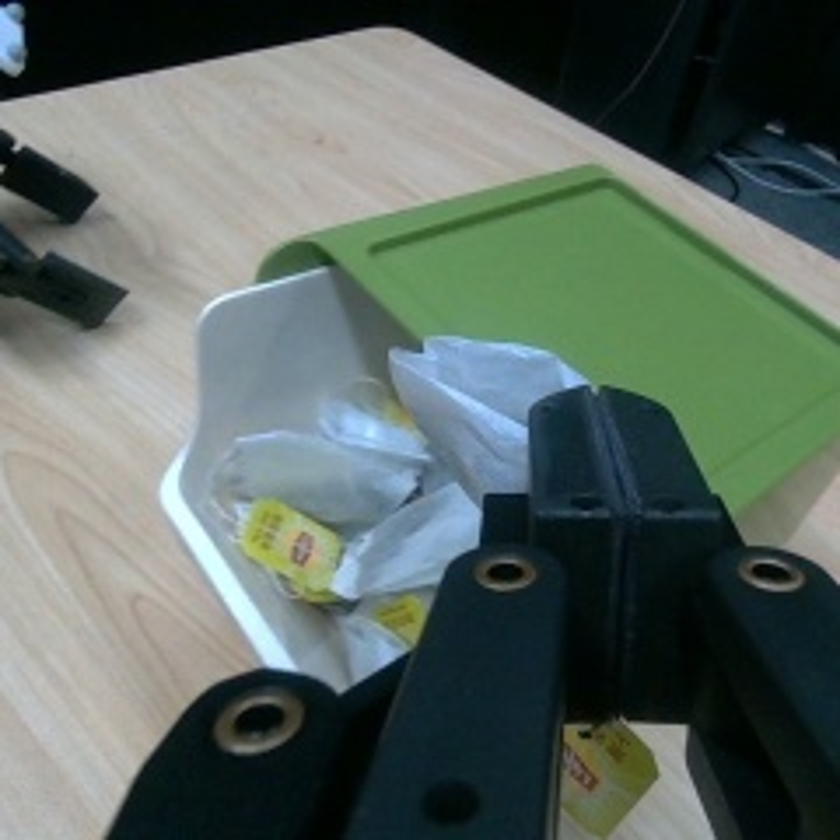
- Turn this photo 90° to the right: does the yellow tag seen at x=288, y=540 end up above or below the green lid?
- above
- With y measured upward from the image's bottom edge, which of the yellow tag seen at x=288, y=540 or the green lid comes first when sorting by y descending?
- the green lid
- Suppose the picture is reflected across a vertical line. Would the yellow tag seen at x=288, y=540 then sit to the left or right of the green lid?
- right
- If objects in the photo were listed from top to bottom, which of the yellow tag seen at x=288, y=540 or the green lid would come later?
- the yellow tag
